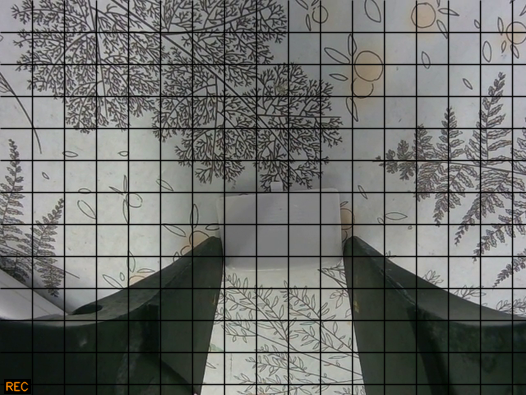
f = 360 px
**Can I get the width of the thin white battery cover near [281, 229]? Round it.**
5 cm.

